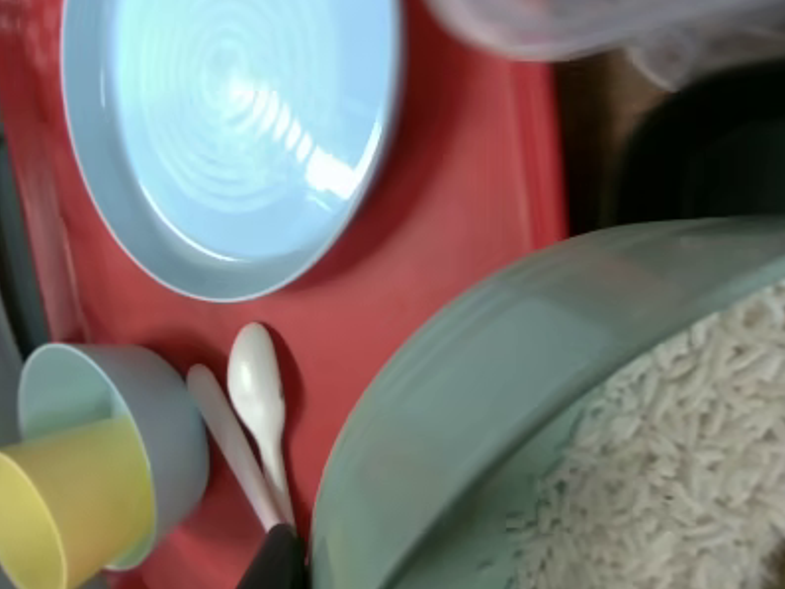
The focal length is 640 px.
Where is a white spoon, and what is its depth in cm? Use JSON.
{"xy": [252, 358], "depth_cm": 28.6}
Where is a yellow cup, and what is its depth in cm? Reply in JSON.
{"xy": [64, 487], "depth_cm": 27.3}
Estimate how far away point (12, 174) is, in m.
0.37
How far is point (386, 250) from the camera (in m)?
0.24
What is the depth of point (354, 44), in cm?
22.2
